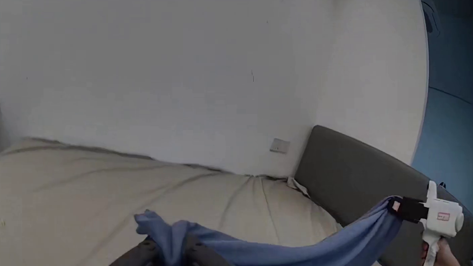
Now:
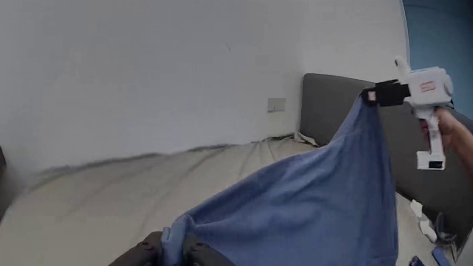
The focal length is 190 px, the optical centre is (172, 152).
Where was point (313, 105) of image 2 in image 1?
[314, 156]
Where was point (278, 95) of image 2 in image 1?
[284, 138]
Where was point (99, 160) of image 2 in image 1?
[91, 145]
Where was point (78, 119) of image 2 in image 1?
[86, 97]
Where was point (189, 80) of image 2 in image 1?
[206, 95]
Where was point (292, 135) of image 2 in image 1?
[285, 179]
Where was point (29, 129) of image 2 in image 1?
[32, 89]
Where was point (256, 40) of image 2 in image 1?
[280, 79]
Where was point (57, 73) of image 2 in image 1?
[81, 44]
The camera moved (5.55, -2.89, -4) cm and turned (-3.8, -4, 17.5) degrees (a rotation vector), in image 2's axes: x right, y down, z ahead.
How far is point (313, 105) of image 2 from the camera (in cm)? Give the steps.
Same point in image 1: (314, 156)
Lens distortion: too large to triangulate
Depth by eye ≈ 109.7 cm
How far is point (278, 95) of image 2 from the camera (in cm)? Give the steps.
Same point in image 1: (284, 138)
Lens distortion: too large to triangulate
Depth by eye ≈ 119.1 cm
